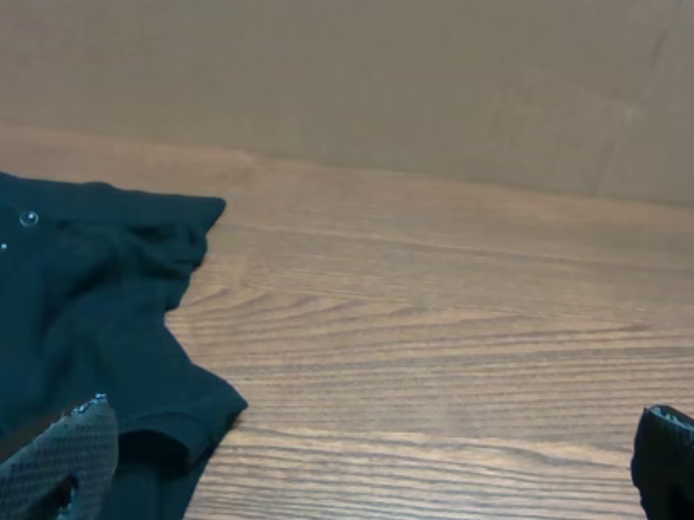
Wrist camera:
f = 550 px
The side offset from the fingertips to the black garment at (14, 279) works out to 228 millimetres to the left.
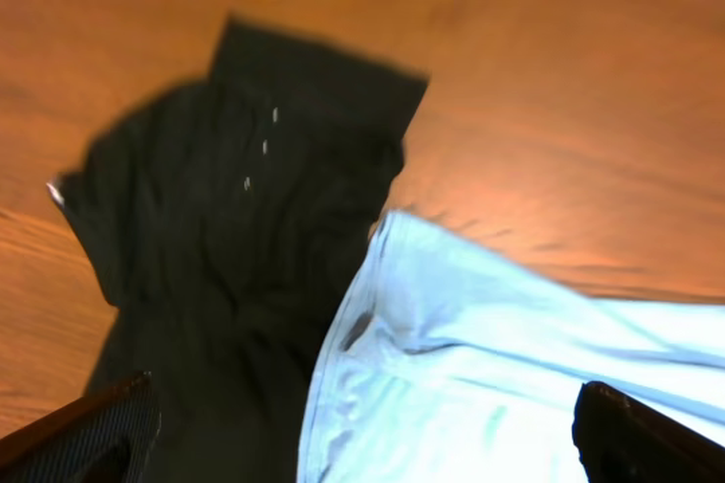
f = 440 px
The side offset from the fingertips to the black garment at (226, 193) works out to 136 millimetres to the left.
